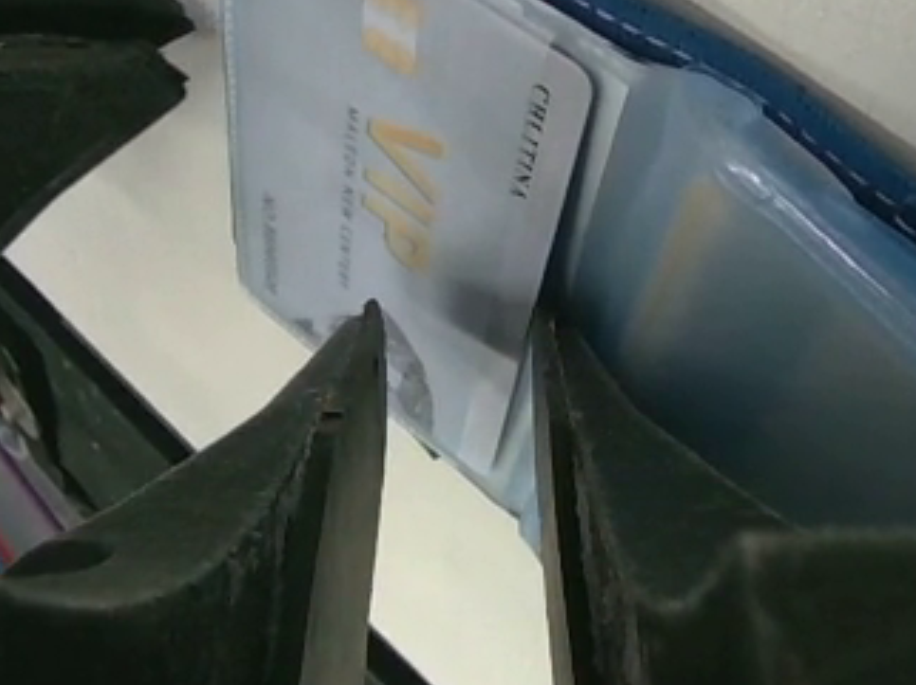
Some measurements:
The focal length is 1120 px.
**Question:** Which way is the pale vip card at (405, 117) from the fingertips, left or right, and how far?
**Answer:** Left: 6 mm.

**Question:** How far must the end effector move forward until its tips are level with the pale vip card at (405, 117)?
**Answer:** 17 mm.

